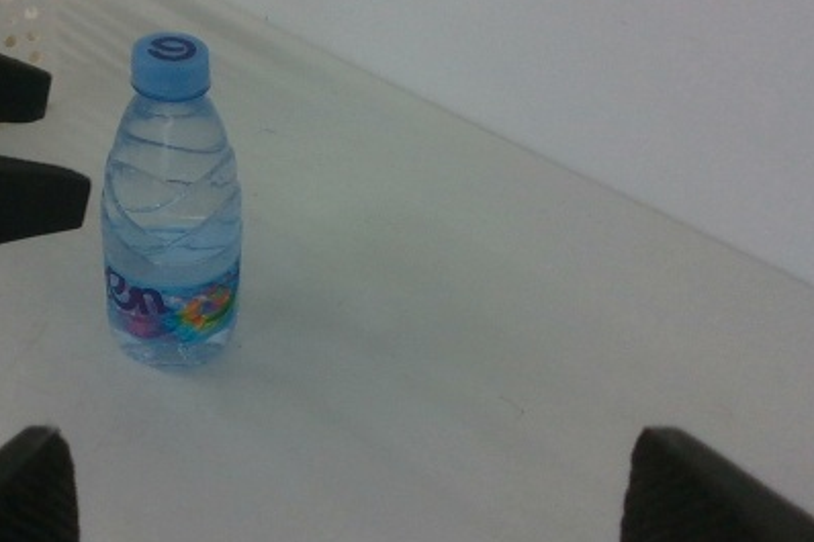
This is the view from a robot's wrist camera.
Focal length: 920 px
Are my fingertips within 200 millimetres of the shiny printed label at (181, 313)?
no
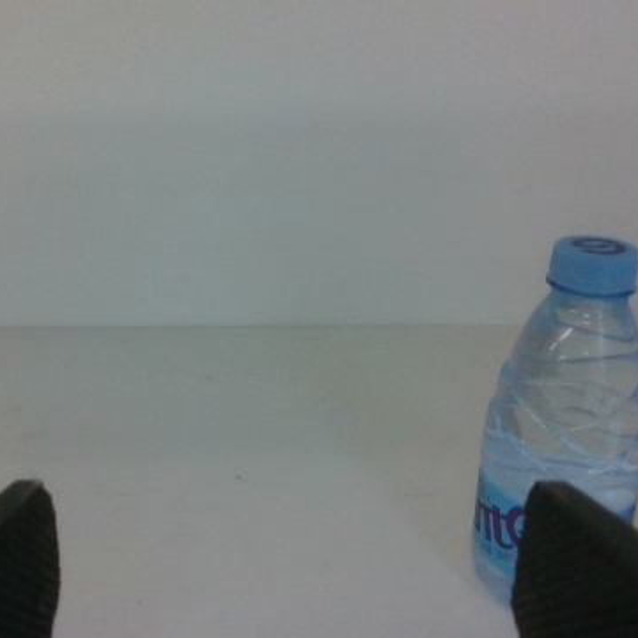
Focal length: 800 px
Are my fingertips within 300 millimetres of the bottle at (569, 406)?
yes
